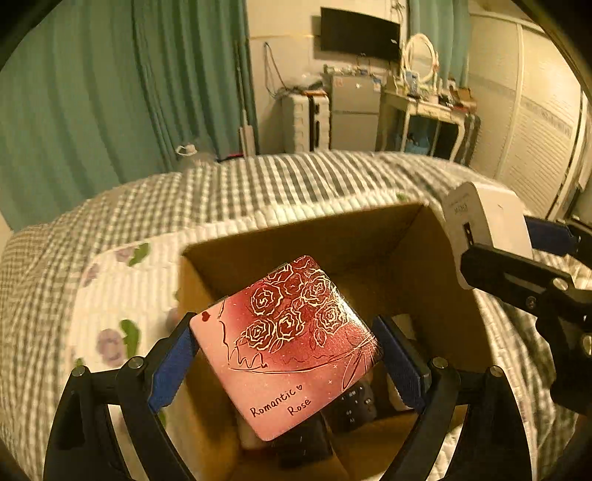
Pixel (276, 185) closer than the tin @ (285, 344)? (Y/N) N
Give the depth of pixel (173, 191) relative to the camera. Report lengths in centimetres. The distance from the camera to pixel (173, 191) is 35.9 centimetres.
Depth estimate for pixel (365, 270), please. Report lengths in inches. Looking through the camera, pixel (365, 270) is about 10.1 inches away.
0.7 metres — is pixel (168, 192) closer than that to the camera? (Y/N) Y
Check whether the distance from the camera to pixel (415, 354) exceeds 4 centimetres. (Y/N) Y
